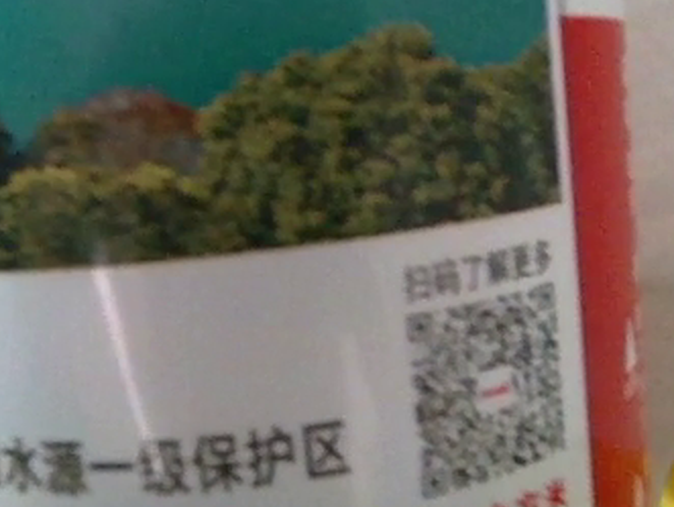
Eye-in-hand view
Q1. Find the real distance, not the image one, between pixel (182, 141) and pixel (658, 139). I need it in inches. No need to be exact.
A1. 3

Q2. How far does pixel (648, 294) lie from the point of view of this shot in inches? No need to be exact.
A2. 4

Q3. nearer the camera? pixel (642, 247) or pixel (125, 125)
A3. pixel (125, 125)

